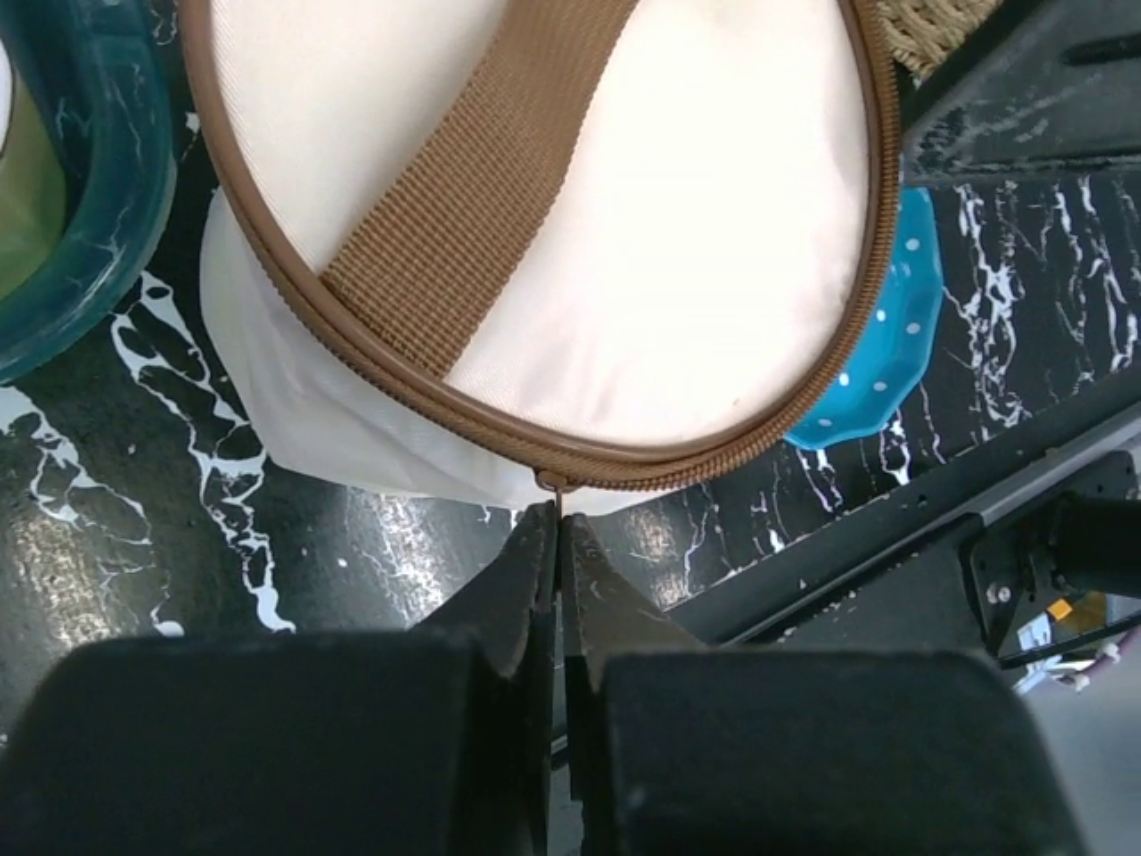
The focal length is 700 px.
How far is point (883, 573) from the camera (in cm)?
41.0
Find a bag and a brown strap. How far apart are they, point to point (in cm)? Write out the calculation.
Bag: at (576, 239), depth ≈ 13.4 cm
Brown strap: at (421, 271), depth ≈ 11.6 cm
Difference in the image plane ≈ 2.8 cm
Depth difference = 13.4 - 11.6 = 1.8 cm
Total distance = √(difference in the image plane² + depth difference²) = √(2.8² + 1.8²) = 3.3 cm
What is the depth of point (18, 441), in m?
0.231
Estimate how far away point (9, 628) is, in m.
0.229
